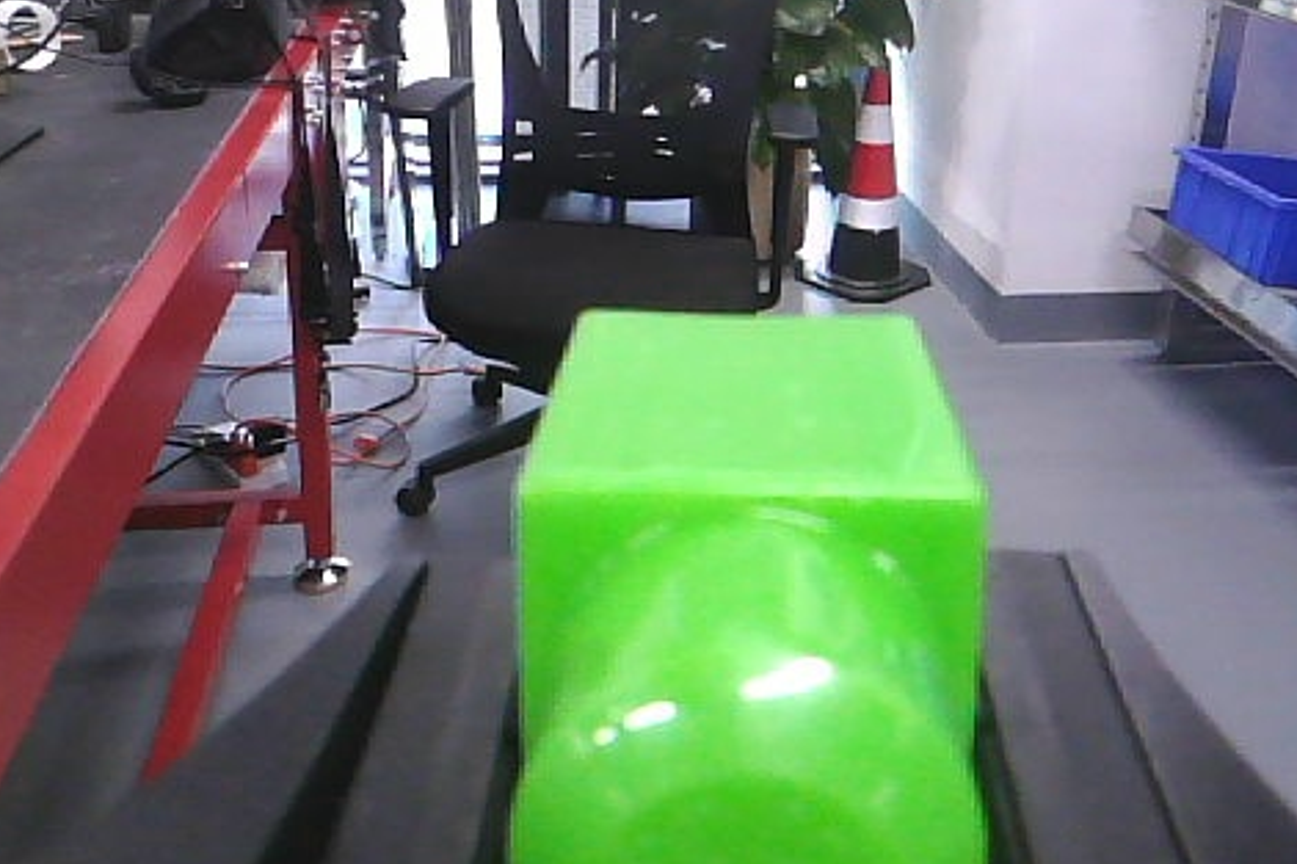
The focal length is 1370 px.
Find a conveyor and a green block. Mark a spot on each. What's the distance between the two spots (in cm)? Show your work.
Conveyor: at (37, 346), depth ≈ 94.7 cm
Green block: at (751, 473), depth ≈ 9.0 cm
Offset in the image plane ≈ 47.2 cm
Depth offset = 94.7 - 9.0 = 85.7 cm
Total distance = √(offset in the image plane² + depth offset²) = √(47.2² + 85.7²) = 97.8 cm
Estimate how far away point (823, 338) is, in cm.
11.5
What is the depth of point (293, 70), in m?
1.678
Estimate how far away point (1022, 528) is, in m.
2.125
